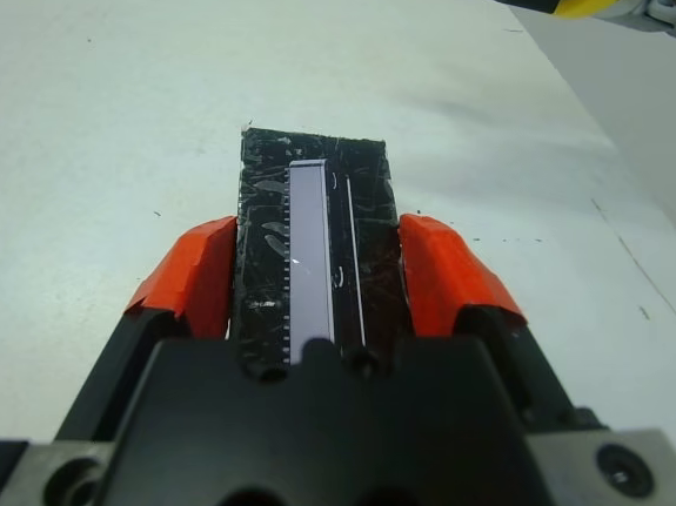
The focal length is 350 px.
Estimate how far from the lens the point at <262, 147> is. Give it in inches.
5.2 in
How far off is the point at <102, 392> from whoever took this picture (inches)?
2.3 in
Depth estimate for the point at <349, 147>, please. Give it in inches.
5.5 in
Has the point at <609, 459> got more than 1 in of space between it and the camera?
yes
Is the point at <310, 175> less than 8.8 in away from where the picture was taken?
yes
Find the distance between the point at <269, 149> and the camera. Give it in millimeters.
133 mm
